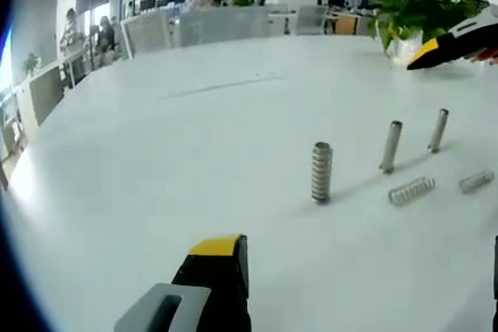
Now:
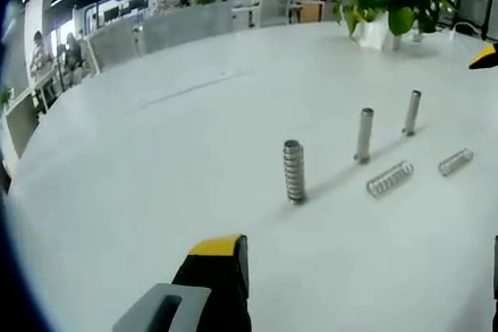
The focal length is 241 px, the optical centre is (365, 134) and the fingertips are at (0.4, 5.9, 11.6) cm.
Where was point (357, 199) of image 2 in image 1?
[379, 207]
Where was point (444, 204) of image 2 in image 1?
[461, 220]
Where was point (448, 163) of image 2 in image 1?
[469, 182]
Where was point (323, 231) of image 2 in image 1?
[342, 233]
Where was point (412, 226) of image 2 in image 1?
[428, 236]
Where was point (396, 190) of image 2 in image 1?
[417, 202]
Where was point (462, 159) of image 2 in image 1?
[483, 179]
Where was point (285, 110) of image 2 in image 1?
[315, 116]
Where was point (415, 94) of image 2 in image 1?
[443, 113]
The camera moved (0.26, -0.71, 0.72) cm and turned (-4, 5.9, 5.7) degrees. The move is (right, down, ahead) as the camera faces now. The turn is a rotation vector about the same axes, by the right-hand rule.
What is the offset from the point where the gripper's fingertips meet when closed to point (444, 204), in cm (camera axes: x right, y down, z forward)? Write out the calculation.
In image 1: (461, 220)
Lens distortion: too large to triangulate
Estimated depth ~ 20.9 cm
Right of the camera ~ 7.3 cm
Down from the camera ~ 6.5 cm
From the fingertips = (right, down, depth) - fingertips = (7.3, 6.5, 20.9) - (0.4, 5.9, 11.6) = (6.9, 0.6, 9.3) cm
Between the fingers? no
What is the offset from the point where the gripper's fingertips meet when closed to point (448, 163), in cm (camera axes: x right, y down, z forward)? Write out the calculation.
In image 1: (469, 182)
Lens distortion: small
Without the rotation = (469, 182) rotated by (4, -5.9, -5.7) degrees = (443, 154)
Parallax in y = 154 - 163 = -9 px, too small to triangulate
Estimated depth ~ 24.6 cm
Right of the camera ~ 8.9 cm
Down from the camera ~ 3.1 cm
From the fingertips = (right, down, depth) - fingertips = (8.9, 3.1, 24.6) - (0.4, 5.9, 11.6) = (8.5, -2.8, 13.0) cm
Between the fingers? no
